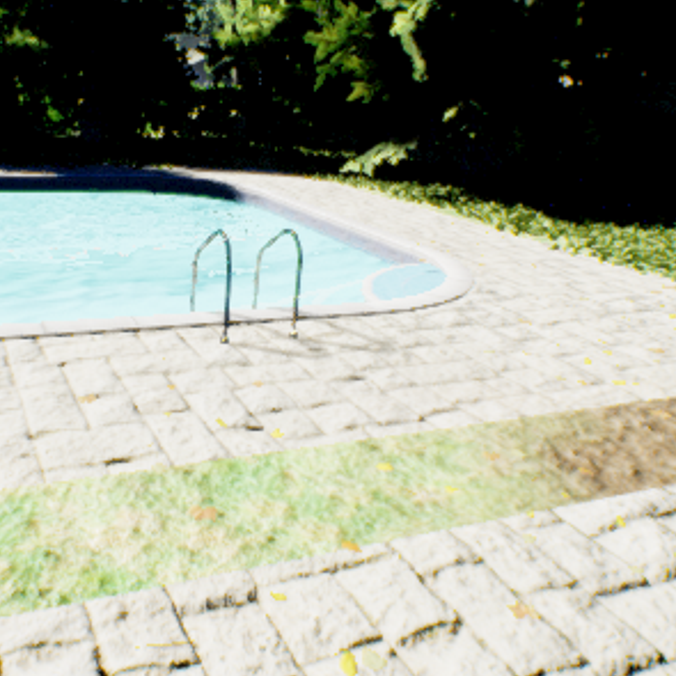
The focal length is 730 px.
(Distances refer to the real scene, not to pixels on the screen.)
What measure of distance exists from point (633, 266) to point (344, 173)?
31.1 feet

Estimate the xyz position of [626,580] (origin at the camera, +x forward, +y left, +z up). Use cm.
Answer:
(398, -134, -114)

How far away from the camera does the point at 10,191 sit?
14482 millimetres

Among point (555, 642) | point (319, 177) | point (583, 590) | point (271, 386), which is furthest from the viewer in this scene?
point (319, 177)

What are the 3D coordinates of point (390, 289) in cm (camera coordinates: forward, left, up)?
(909, -56, 62)

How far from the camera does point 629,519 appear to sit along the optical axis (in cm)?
455

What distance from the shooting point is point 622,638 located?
3.57 metres

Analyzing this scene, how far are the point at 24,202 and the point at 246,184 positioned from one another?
493cm

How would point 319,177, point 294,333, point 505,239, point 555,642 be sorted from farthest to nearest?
point 319,177 → point 505,239 → point 294,333 → point 555,642

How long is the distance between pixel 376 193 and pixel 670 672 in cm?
1394

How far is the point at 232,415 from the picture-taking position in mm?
5073

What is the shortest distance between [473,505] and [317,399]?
1.48 m

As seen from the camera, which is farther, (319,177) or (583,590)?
(319,177)

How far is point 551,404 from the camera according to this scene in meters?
6.00

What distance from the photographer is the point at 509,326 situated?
7842 millimetres

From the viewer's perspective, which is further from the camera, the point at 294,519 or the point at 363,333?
the point at 363,333

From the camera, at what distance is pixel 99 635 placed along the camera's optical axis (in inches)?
118

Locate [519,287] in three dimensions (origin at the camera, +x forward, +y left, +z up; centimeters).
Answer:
(945, -210, 67)

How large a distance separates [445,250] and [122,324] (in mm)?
5985

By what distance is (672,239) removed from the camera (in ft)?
45.1

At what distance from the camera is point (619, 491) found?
485 cm

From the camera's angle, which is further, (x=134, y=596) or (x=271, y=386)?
(x=271, y=386)

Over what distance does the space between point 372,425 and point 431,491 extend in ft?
2.73
